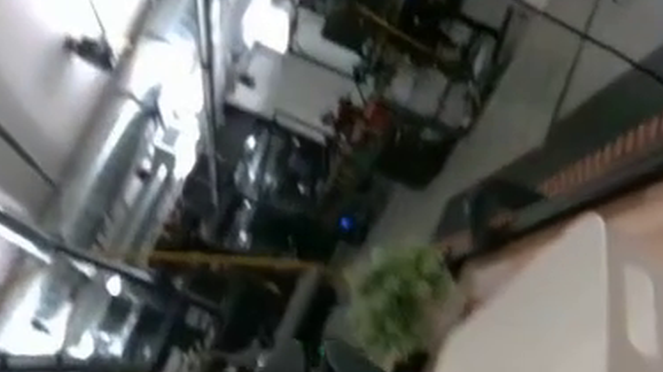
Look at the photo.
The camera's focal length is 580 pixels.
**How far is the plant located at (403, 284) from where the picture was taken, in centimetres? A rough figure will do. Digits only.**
65

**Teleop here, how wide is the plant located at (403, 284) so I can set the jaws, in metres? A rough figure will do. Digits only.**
0.10

